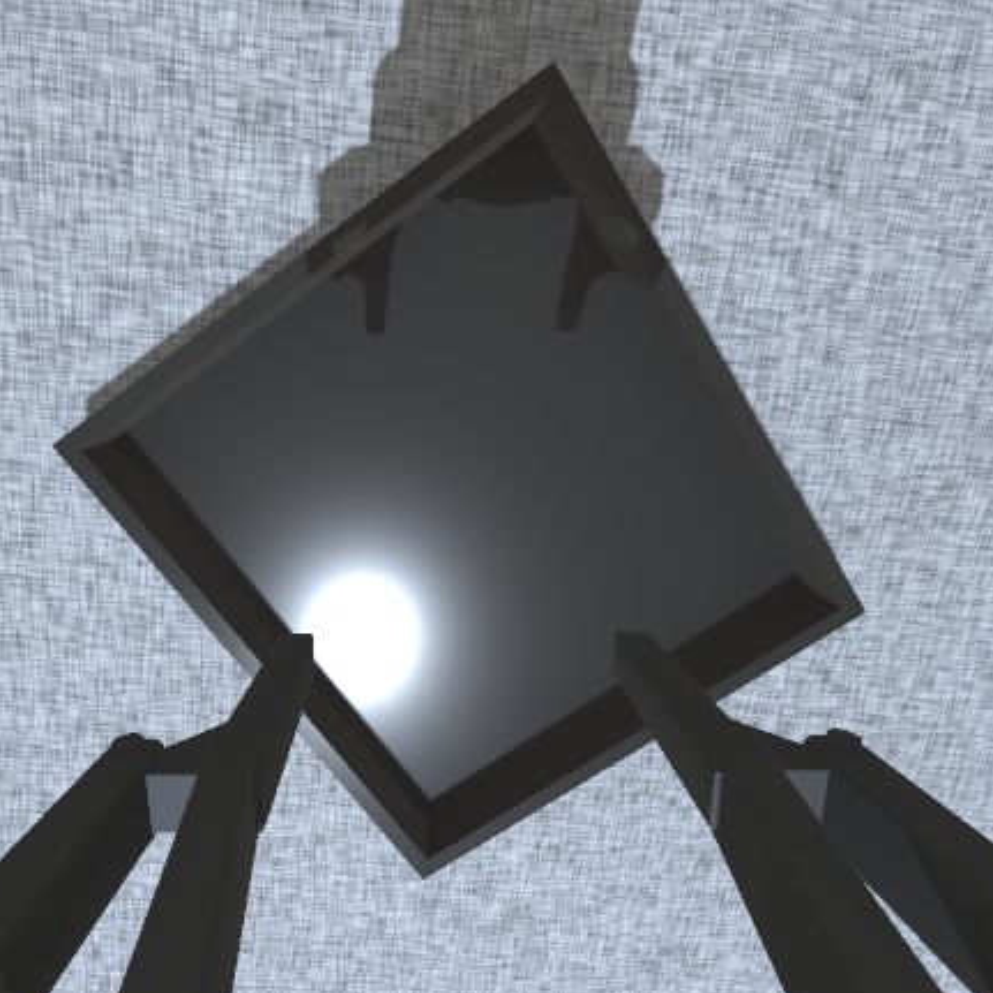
Prompt: I need to line up with the tray at (471, 482). How far sideways?
Response: 1.3 cm to the right

Prompt: To point the jaws dead-on at pixel (339, 388), how much should they move horizontally and vertically in the end effector's frame?
Response: 4.2 cm to the left, then 5.0 cm up

Prompt: Teleop check — nudging the hand 20 cm forward, would it still be short of the tray at (471, 482)?
Response: no

